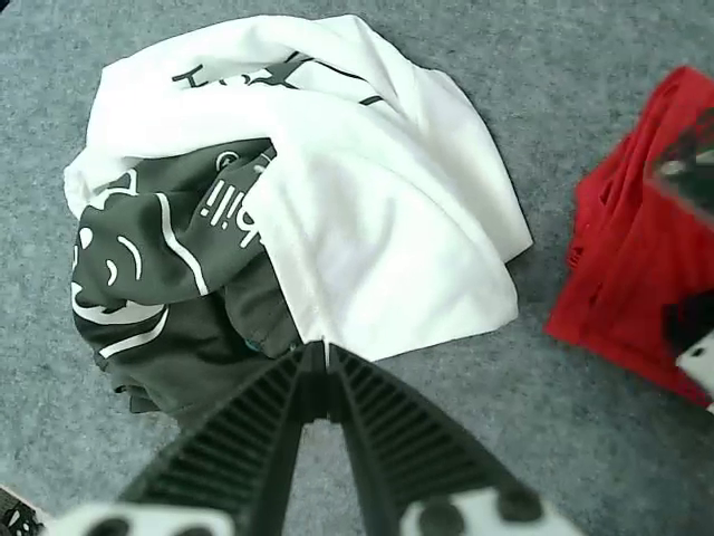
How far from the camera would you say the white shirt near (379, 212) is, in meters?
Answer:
0.226 meters.
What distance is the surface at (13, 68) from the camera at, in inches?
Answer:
14.1 inches.
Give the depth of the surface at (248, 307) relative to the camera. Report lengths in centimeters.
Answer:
24.2 centimeters.
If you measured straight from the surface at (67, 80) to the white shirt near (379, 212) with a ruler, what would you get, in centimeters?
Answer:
26.4 centimeters.
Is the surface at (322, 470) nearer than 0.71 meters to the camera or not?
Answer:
Yes.
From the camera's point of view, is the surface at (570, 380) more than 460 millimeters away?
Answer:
No.
